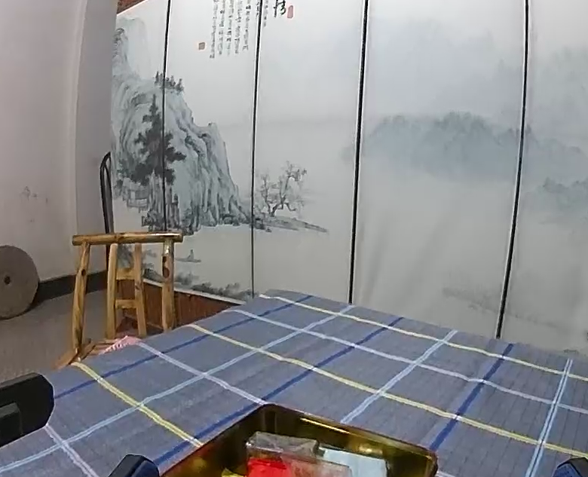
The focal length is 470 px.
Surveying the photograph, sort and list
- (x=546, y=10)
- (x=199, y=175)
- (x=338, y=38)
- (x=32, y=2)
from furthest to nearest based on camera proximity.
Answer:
(x=32, y=2)
(x=199, y=175)
(x=338, y=38)
(x=546, y=10)

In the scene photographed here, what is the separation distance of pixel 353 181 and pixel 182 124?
0.888 meters

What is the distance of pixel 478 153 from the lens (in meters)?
1.191

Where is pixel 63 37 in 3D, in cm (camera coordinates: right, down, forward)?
(-164.7, -148.3, 279.2)

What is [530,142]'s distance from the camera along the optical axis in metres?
1.098

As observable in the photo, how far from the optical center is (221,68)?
1.783m

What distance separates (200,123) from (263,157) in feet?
1.221

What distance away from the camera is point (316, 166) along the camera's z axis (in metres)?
1.554

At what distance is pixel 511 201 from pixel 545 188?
10.3cm

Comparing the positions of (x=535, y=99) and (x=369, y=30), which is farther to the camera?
(x=369, y=30)

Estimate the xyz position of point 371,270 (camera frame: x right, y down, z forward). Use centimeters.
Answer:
(24.3, 9.9, 144.8)

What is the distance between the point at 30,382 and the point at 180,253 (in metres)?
1.993

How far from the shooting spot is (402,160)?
133.8 cm

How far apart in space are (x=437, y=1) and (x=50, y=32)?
2707 mm

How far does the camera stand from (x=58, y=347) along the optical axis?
2.257m

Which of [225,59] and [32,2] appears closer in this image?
[225,59]

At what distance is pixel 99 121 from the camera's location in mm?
3112

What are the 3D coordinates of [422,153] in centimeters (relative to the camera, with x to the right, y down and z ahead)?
(36.3, -25.4, 129.5)

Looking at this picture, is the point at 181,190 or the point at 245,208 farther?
the point at 181,190

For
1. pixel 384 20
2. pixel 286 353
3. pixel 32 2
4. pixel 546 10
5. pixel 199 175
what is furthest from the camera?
pixel 32 2

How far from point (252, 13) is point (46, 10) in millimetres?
2000

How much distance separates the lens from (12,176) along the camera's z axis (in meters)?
2.732

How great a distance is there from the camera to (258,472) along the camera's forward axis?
0.336m
